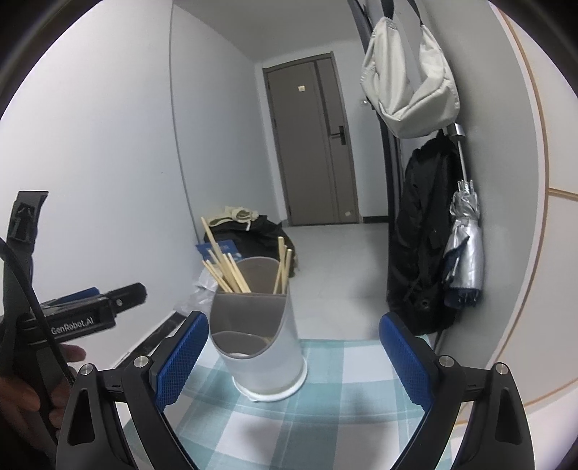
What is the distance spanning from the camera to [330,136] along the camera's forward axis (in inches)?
84.94

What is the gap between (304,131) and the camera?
2216 mm

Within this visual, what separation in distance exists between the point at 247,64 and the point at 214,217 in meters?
1.899

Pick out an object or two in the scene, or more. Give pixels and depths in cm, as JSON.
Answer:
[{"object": "umbrella", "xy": [464, 250], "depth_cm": 29.3}, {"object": "holder", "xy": [265, 357], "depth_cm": 22.5}, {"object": "chopsticks", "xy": [231, 268], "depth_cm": 29.6}, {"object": "white bag", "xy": [404, 81], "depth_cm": 30.2}, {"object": "black coat", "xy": [418, 234], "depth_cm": 36.8}]

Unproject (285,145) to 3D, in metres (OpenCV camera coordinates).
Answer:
(-0.120, -1.209, 2.356)

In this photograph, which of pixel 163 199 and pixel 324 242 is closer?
pixel 163 199

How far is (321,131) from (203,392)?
8.061ft

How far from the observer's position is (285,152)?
2388mm

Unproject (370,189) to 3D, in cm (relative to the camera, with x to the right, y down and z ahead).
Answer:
(80.6, -66.4, 225.8)

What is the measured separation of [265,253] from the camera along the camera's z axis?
4.431 feet

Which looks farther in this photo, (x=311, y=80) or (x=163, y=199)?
(x=311, y=80)

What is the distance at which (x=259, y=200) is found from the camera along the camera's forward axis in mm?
2178

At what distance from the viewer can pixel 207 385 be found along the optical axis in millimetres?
289

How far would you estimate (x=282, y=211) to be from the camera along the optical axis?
8.729 feet

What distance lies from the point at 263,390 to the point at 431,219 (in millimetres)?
392

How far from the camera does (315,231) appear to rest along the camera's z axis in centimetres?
239.4

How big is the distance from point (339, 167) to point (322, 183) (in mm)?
275

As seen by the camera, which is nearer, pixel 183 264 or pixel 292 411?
pixel 292 411
